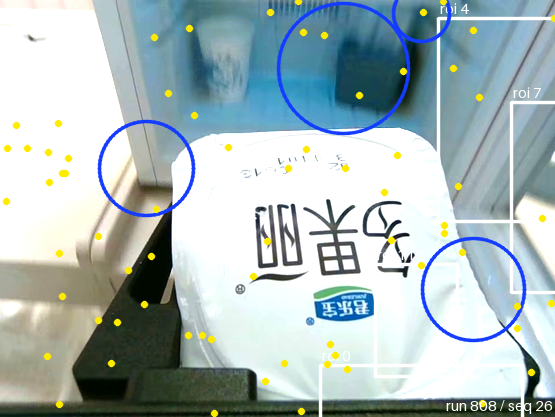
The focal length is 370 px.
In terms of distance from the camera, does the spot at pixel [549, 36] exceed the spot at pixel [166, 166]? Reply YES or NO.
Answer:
NO
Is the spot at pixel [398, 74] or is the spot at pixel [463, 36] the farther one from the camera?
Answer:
the spot at pixel [398, 74]
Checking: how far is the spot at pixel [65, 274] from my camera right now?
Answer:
15.2 in
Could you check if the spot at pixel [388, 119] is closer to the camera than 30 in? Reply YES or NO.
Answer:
YES
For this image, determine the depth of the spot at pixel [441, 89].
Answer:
16.5 in
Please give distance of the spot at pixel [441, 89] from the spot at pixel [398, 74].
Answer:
2.5 in
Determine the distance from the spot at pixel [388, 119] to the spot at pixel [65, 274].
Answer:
16.8 in
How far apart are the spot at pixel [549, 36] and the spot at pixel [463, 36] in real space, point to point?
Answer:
4.6 in
